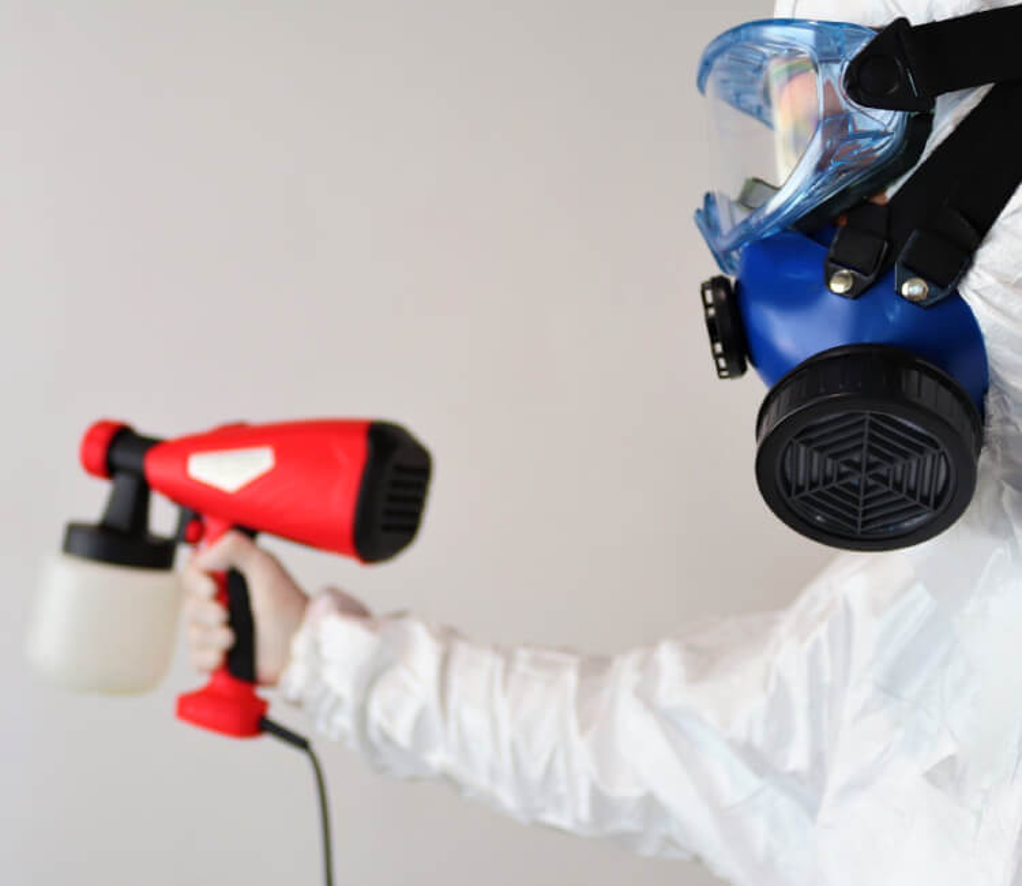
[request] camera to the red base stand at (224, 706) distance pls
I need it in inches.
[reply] Roughly 42.5 inches
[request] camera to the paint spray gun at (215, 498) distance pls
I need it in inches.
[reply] Roughly 41.5 inches
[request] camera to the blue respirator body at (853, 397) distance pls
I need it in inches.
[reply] Roughly 33.2 inches
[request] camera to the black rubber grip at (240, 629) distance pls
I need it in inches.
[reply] Roughly 43.0 inches
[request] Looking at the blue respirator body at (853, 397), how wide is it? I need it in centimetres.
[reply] Roughly 13.0 centimetres
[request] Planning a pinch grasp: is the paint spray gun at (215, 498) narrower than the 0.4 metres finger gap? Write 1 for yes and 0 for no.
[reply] 1
